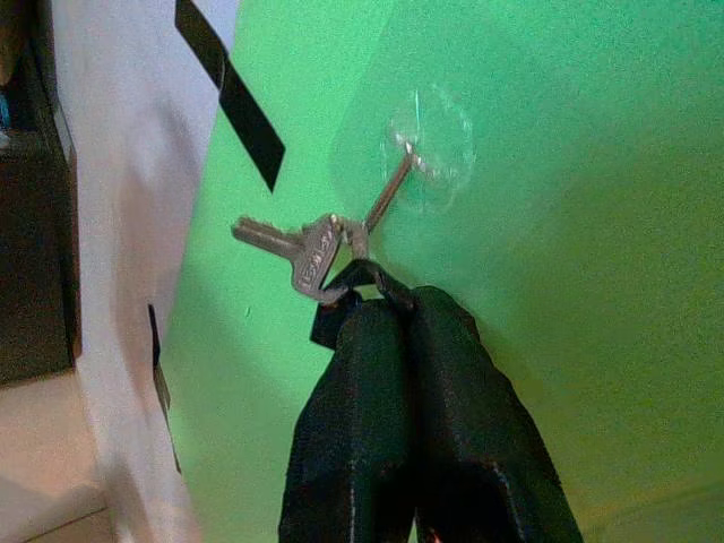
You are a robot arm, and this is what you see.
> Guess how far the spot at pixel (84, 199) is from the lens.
roughly 18.5 inches
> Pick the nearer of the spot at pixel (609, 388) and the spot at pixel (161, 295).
the spot at pixel (609, 388)
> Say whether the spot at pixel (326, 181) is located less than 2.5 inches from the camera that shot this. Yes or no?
no
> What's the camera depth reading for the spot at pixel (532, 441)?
roughly 2.7 inches
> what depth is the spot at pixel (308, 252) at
roughly 4.5 inches
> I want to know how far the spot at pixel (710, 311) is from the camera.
roughly 2.6 inches
